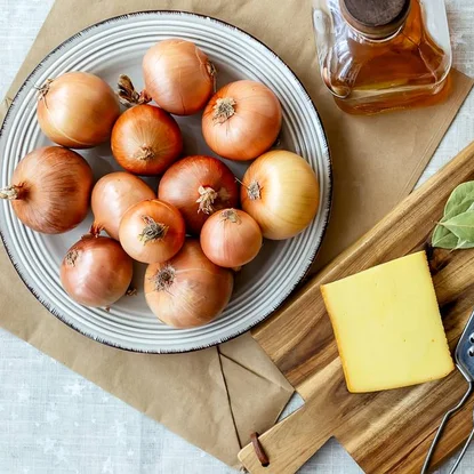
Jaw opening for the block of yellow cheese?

9cm

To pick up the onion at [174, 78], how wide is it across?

6cm

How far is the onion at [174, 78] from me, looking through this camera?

90cm

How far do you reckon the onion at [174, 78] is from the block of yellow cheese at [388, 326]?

27cm

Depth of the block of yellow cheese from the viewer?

94cm

